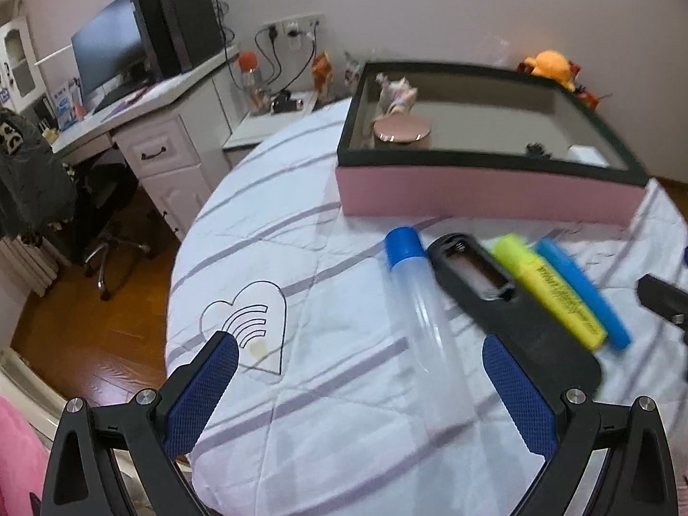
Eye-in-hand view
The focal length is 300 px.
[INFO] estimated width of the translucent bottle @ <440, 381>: 24 mm
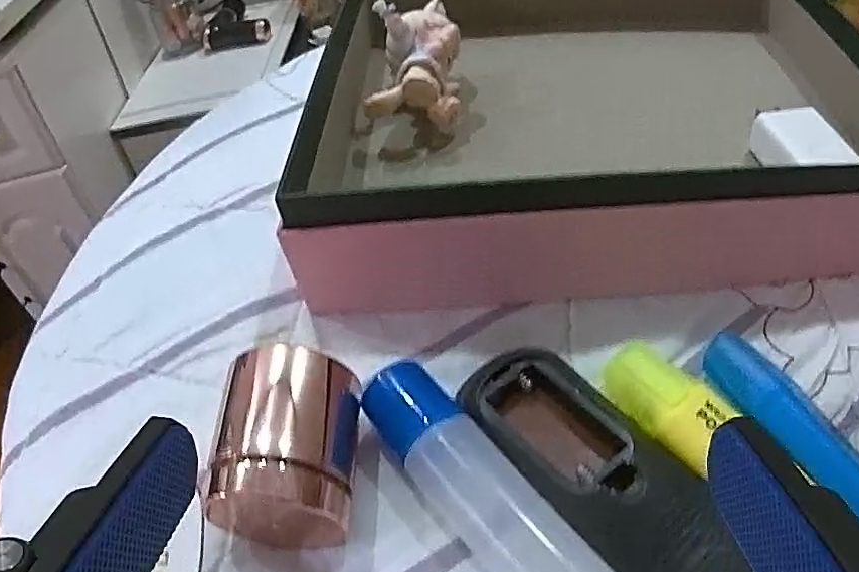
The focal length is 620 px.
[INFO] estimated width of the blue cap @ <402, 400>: 24 mm
